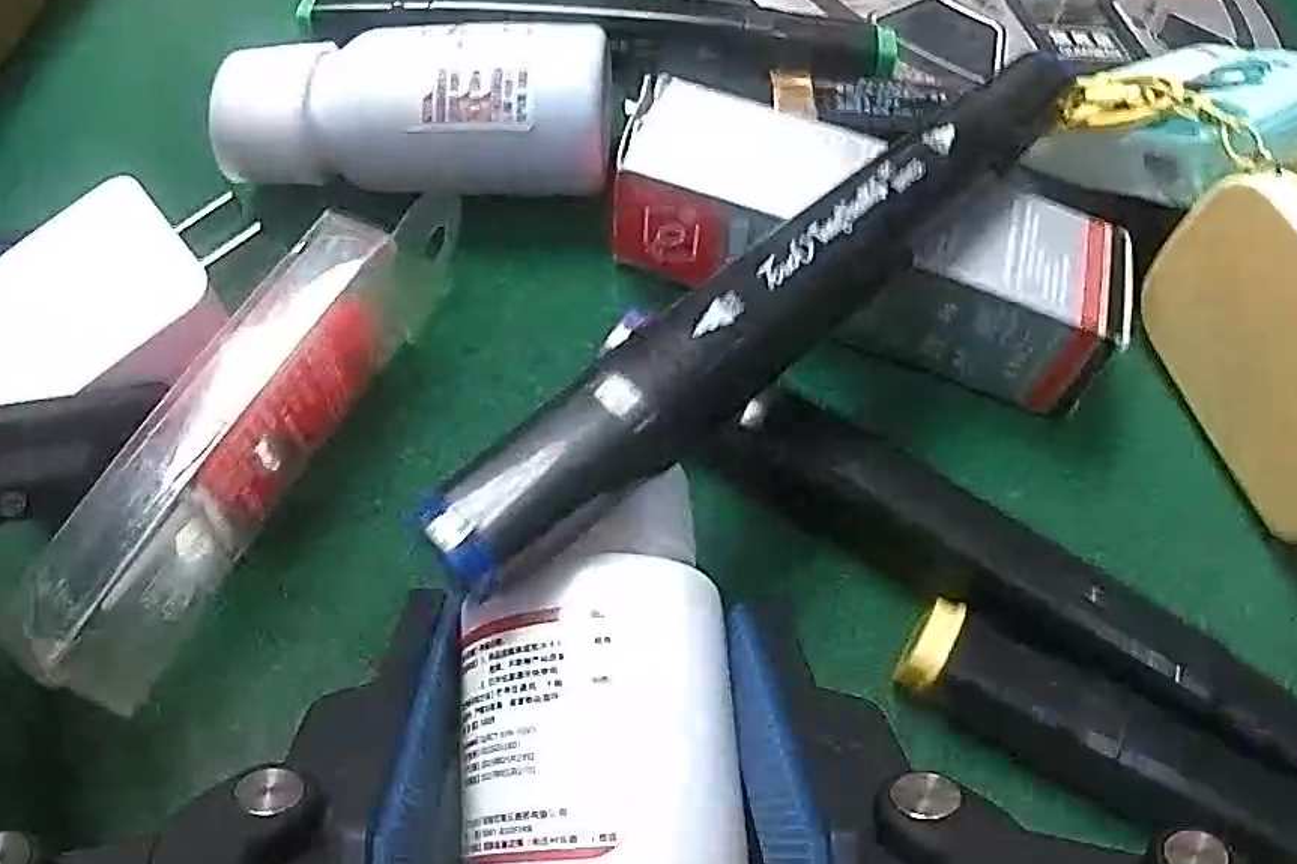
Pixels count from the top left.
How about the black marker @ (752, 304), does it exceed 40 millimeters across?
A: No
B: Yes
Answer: A
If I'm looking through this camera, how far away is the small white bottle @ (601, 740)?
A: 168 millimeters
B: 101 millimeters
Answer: B
